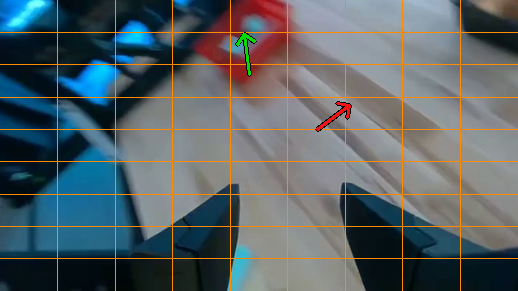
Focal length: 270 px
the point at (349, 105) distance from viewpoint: 14.6 inches.
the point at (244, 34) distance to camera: 20.4 inches.
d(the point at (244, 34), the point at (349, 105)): 10.3 inches.
